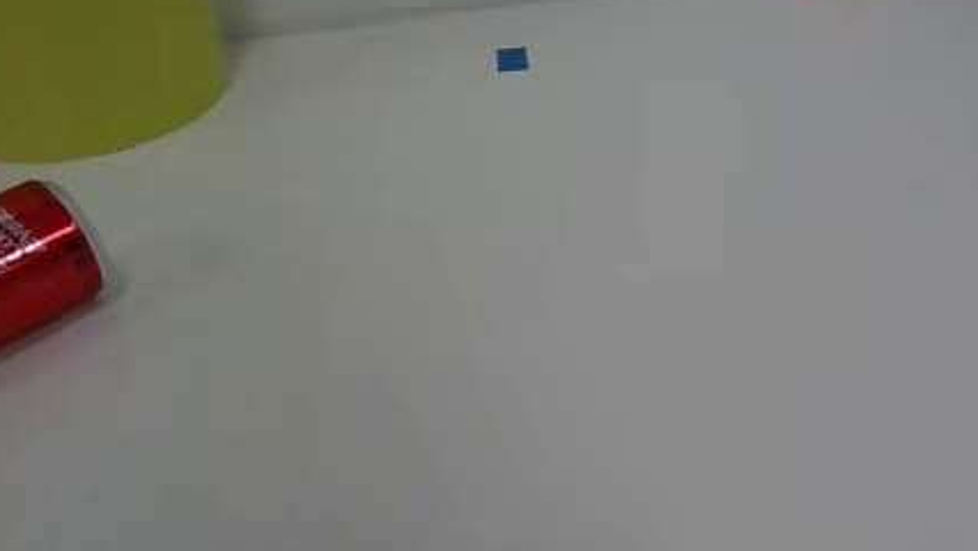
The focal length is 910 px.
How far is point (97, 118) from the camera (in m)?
0.490
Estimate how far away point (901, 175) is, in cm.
41.5
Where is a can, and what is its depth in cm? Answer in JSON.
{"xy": [30, 265], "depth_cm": 34.8}
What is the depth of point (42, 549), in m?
0.279
